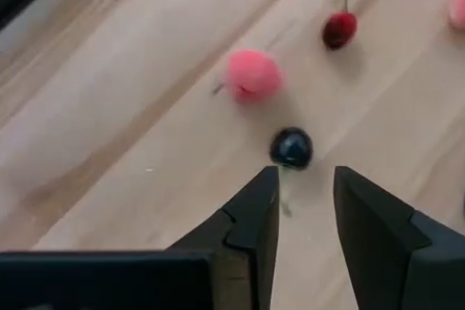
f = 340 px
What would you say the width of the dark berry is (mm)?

23 mm

